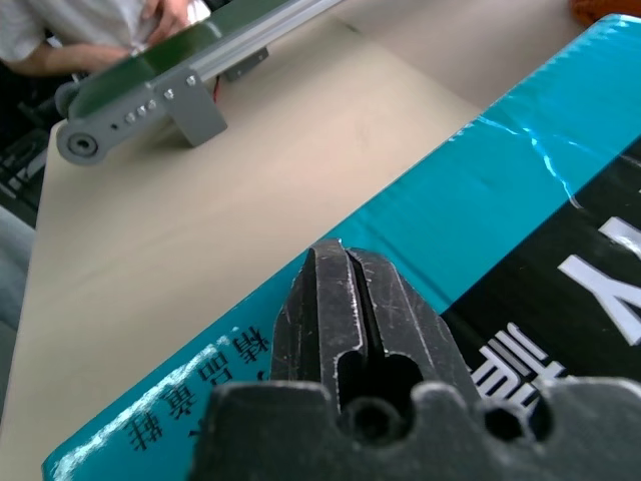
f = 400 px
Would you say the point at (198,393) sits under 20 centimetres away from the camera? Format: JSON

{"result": true}

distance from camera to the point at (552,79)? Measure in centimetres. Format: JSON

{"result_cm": 14.9}

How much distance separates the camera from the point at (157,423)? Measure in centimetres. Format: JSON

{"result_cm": 11.2}

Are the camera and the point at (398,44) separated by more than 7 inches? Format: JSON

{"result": true}

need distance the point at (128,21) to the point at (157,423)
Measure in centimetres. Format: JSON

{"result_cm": 89.6}

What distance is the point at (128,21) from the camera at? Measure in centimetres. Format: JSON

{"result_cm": 78.5}

